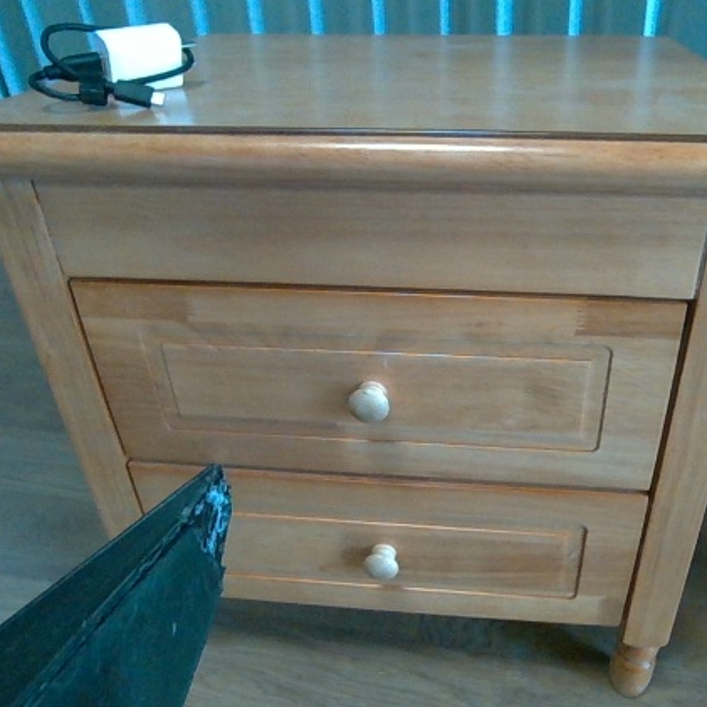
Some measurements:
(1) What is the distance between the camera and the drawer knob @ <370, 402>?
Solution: About 16.0 in
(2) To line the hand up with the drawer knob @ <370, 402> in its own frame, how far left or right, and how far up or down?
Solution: Left 1.9 in and down 6.8 in
